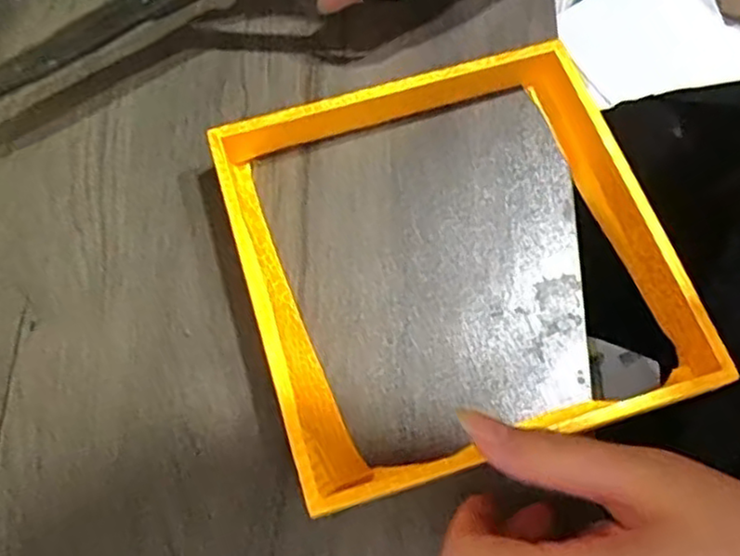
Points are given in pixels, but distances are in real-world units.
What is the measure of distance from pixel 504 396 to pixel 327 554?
0.316ft

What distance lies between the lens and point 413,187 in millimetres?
332

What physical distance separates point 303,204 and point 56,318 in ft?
0.40

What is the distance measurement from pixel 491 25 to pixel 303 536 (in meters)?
0.27

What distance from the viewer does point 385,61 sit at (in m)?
0.36

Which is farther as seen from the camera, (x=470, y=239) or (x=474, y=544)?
(x=470, y=239)

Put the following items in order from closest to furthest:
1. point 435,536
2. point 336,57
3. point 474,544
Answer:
point 474,544
point 435,536
point 336,57

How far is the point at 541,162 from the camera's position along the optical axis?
1.087 ft

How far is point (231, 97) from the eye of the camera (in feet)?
1.14

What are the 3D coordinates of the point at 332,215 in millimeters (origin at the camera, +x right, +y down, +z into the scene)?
(-18, -29, 326)

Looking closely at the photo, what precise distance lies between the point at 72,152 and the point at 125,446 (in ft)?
0.49

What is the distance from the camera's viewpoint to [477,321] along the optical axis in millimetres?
309

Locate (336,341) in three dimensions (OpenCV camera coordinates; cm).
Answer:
(-1.4, 2.8, 30.5)

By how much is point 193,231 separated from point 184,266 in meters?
0.02

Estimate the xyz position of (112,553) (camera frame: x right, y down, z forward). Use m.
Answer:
(-0.103, 0.110, 0.277)

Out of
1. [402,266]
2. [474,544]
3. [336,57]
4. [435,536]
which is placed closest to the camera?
[474,544]

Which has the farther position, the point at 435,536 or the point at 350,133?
the point at 350,133

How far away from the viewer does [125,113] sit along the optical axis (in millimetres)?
346

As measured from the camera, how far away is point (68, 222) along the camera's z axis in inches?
12.87

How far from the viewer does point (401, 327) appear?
309 mm

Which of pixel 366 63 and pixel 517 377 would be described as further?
pixel 366 63

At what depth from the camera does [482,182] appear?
332 millimetres

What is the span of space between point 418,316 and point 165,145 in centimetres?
15.1
